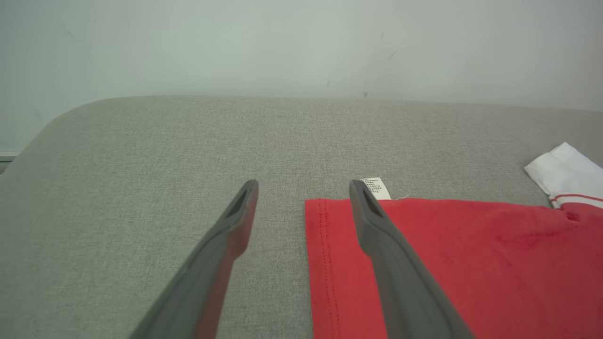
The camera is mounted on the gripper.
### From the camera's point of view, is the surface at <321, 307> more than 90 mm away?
yep

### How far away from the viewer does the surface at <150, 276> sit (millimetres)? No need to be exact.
around 163 mm

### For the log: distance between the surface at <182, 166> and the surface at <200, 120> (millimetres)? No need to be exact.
around 75 mm

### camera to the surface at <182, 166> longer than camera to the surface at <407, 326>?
yep

